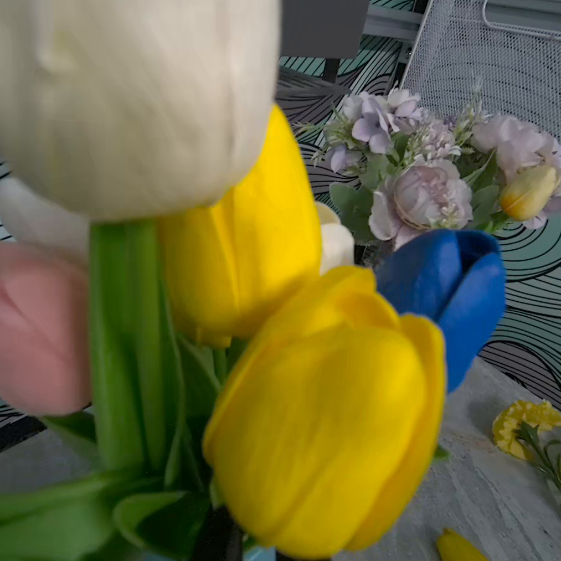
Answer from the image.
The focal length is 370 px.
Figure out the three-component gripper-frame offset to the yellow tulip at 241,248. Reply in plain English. It needs 0.003m to the left, 0.059m up and 0.001m forward.
